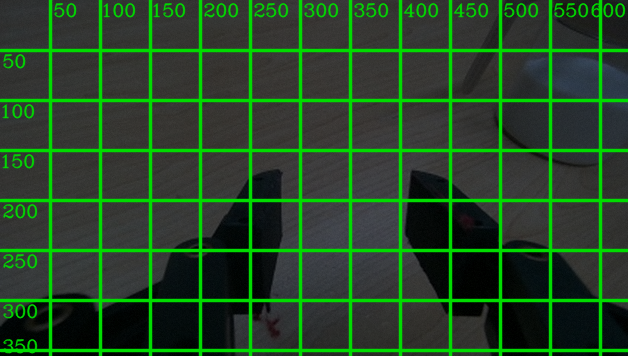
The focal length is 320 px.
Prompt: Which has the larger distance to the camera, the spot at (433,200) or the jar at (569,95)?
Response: The jar at (569,95), I'd say.

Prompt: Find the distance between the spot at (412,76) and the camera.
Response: Approximately 27 centimeters.

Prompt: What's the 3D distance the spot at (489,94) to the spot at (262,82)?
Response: Somewhere around 18 centimeters.

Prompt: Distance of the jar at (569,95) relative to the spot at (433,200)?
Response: 16 centimeters

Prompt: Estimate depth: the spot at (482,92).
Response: 26 centimeters from the camera.

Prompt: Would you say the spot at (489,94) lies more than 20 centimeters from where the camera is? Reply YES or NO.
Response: YES

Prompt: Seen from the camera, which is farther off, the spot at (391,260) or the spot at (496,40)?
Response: The spot at (496,40) is the more distant one.

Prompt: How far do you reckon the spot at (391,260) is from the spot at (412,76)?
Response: That's roughly 18 centimeters.

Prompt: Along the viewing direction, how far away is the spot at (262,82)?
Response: Close to 25 centimeters.

